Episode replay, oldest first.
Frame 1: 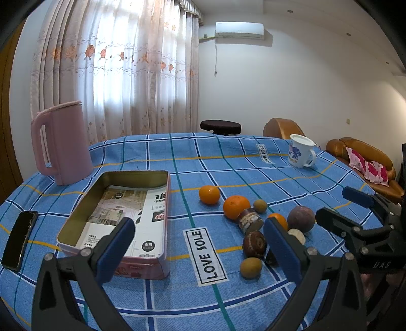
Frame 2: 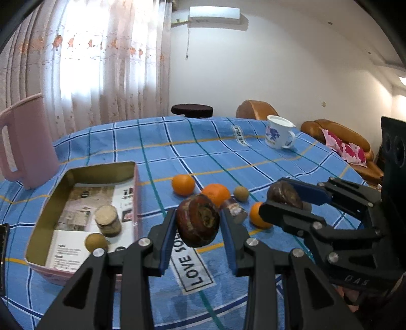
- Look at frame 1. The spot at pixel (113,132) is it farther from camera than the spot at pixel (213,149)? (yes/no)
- Yes
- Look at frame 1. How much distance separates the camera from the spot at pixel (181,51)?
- 1652 mm
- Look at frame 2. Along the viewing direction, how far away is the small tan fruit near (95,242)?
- 136 mm
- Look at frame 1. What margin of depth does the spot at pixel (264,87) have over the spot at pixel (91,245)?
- 1901 mm
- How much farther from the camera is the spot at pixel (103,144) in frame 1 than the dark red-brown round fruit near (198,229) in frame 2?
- 347 mm
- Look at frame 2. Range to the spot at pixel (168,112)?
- 2420 mm
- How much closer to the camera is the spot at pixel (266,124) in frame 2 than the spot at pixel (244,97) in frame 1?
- 1703 mm
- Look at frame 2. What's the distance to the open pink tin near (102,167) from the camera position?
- 238 mm
